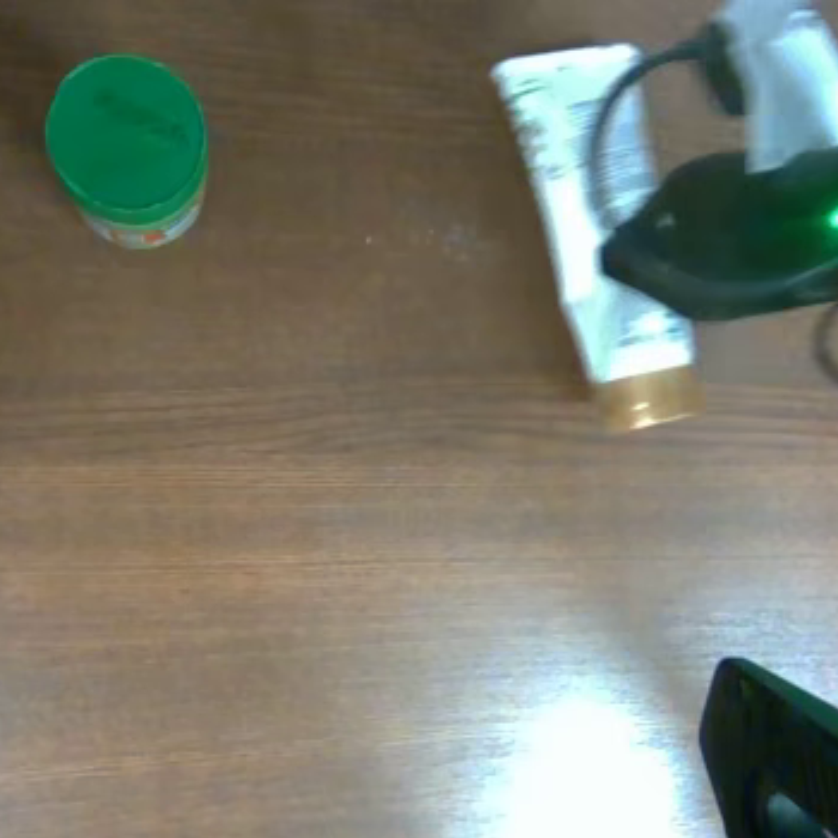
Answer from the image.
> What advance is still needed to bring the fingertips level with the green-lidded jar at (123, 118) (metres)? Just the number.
0.276
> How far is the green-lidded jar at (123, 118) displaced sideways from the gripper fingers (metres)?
0.084 left
